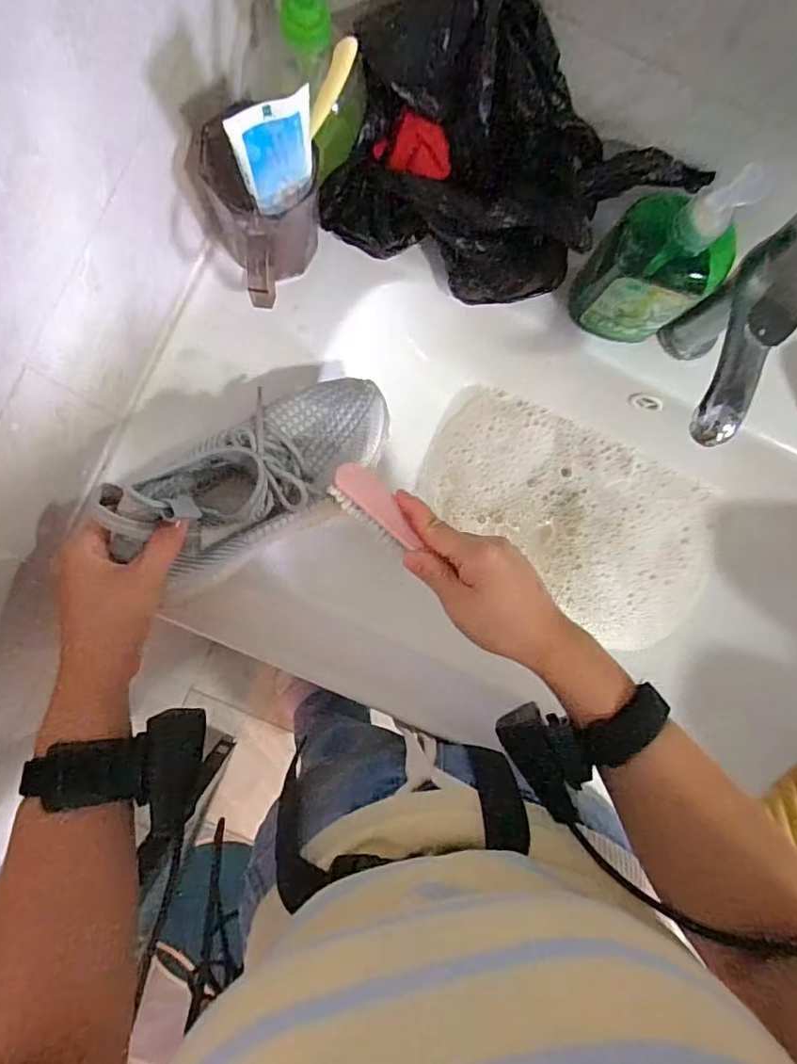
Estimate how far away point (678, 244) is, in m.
0.369
